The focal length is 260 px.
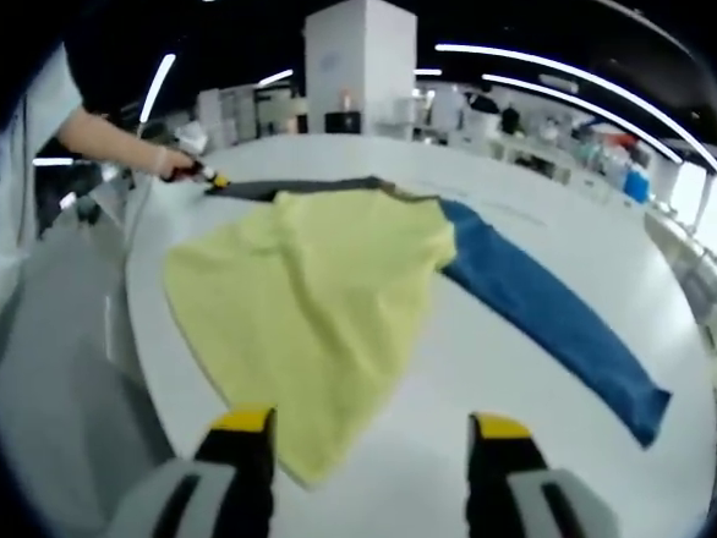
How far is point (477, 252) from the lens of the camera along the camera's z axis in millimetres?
294

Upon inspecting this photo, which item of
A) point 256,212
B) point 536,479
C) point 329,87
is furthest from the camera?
point 329,87

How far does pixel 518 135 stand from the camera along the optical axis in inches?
154.21

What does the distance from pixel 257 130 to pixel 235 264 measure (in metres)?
6.426

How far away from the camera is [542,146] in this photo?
3690 millimetres

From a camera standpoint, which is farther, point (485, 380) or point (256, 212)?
point (256, 212)

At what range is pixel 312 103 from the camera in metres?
2.747

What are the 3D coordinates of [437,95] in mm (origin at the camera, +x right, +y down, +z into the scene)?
(736, -1708, 1991)

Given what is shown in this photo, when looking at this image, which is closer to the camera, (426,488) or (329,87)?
(426,488)

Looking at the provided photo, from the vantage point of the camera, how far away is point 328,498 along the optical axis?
0.099 metres

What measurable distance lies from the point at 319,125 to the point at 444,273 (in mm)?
3234

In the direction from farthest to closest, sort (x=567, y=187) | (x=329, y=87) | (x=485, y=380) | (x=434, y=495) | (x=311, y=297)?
(x=329, y=87) > (x=567, y=187) > (x=311, y=297) > (x=485, y=380) > (x=434, y=495)

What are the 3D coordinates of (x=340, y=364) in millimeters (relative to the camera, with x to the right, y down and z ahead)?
(-13, 69, 174)

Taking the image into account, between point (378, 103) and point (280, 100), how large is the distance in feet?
11.414

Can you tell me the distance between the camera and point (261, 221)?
1.213ft

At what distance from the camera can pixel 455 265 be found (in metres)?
0.268

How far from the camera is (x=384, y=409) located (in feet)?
0.481

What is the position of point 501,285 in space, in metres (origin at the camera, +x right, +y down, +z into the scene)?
(0.153, 0.015, 0.244)

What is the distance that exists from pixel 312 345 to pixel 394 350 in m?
0.063

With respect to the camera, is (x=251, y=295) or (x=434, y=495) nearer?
(x=434, y=495)

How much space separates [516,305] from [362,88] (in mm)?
2916

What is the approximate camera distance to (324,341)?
191mm

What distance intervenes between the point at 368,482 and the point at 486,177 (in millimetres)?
726
